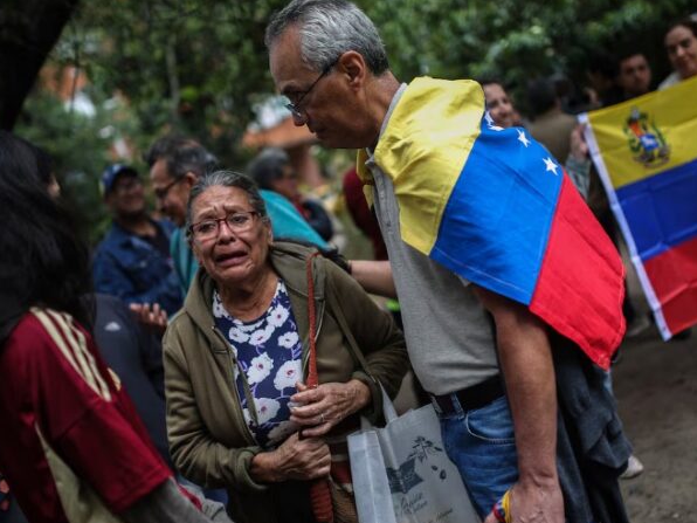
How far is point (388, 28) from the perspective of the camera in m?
9.13

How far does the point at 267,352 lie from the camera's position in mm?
2510

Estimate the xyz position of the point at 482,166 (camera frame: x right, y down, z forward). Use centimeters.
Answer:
(31, -22, 178)

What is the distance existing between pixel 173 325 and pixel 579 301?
1.43m

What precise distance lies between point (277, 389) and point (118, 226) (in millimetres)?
2861

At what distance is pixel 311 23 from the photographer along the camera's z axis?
196 cm

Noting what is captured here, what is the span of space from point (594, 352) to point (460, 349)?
1.06ft

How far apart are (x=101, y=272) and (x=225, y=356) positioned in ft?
8.25

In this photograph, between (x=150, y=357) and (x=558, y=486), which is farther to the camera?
(x=150, y=357)

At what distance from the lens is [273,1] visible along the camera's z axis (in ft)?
16.6

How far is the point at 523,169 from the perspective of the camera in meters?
1.86

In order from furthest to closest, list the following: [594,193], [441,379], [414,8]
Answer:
[414,8]
[594,193]
[441,379]

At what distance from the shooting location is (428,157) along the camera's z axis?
5.79ft

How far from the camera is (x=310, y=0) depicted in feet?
6.57

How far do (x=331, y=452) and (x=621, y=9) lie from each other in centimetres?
678

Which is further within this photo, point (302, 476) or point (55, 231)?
point (302, 476)

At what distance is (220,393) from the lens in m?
2.48

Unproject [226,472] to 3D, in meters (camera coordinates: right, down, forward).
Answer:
(-0.39, 0.67, 2.42)

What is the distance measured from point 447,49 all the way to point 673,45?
13.6 ft

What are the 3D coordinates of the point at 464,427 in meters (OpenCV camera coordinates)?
(0.31, 0.44, 2.00)

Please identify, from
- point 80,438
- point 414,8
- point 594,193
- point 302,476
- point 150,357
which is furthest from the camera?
point 414,8

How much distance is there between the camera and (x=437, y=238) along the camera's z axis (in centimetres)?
179
